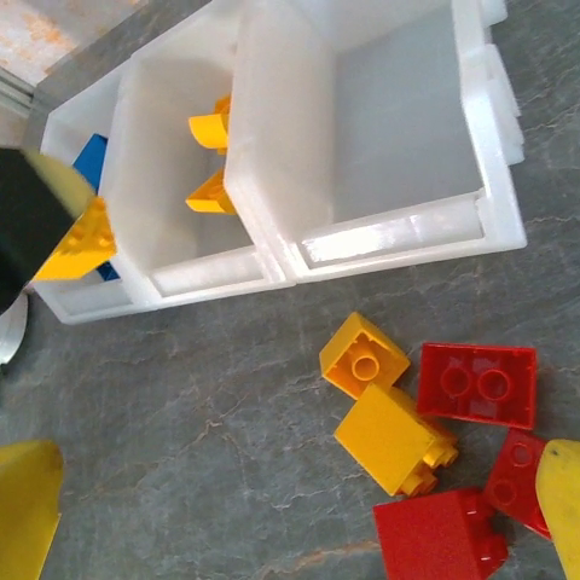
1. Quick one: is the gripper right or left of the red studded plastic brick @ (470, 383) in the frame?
left
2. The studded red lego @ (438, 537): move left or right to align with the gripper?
left
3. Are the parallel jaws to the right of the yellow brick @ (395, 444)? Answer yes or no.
no
